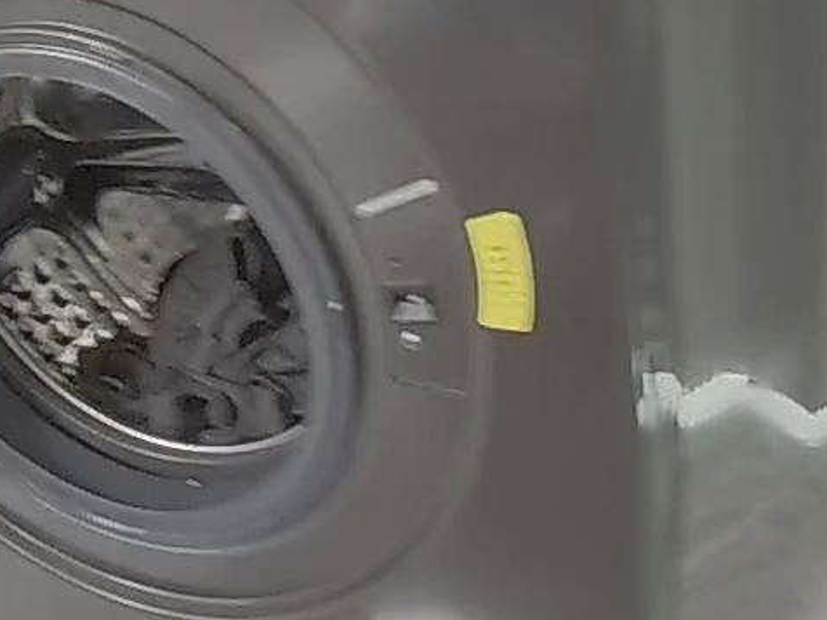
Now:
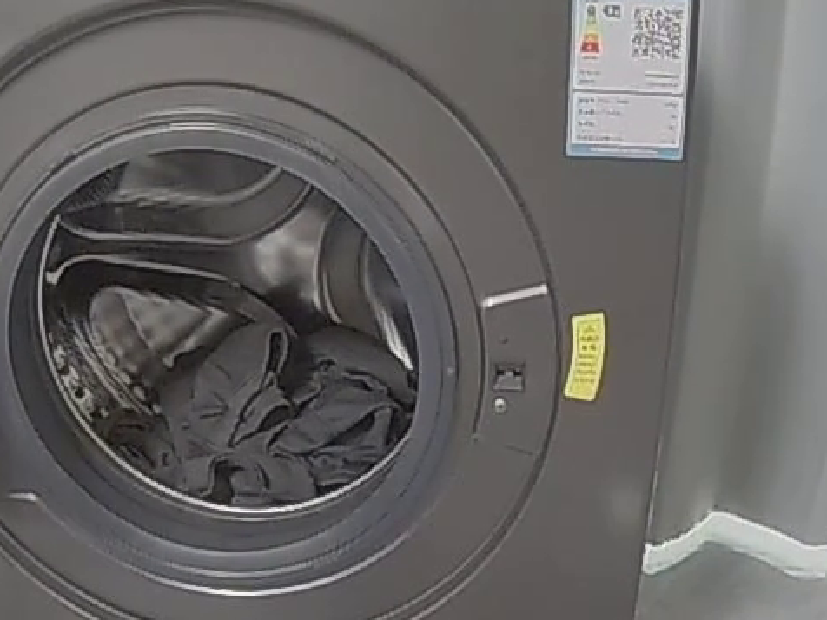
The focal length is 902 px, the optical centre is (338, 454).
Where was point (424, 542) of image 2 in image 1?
[368, 501]
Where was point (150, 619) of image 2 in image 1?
[130, 576]
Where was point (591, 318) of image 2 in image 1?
[497, 219]
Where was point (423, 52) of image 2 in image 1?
out of view
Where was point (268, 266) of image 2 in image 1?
hidden
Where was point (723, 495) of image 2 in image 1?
out of view
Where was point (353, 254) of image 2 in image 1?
hidden
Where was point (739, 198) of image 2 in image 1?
out of view
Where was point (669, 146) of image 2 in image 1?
out of view
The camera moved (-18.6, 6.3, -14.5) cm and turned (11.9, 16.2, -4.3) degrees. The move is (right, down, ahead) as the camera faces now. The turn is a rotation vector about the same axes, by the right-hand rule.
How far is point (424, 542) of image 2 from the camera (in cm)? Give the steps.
Match in image 1: (368, 501)
Lens distortion: small
Corrected for the turn = (368, 501) rotated by (-11.9, -16.2, 4.3) degrees = (93, 692)
Disparity in x = 93 − 424 = -331 px
Pixels from centre = 93 − 338 = -245 px
Depth = (focal length × move right − pixels from centre × move ahead) / disparity = (902 × (-18.6) − (-245) × (-14.5)) / (-331) = (-16777.2 − 3552.5) / (-331) = -20329.7 / (-331) = 61.4 cm
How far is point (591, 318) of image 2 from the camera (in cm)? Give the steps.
Match in image 1: (497, 219)
Lens distortion: small
Corrected for the turn = (497, 219) rotated by (-11.9, -16.2, 4.3) degrees = (248, 416)
Disparity in x = 248 − 591 = -343 px
Pixels from centre = 248 − 338 = -90 px
Depth = (focal length × move right − pixels from centre × move ahead) / disparity = (902 × (-18.6) − (-90) × (-14.5)) / (-343) = (-16777.2 − 1305) / (-343) = -18082.2 / (-343) = 52.7 cm
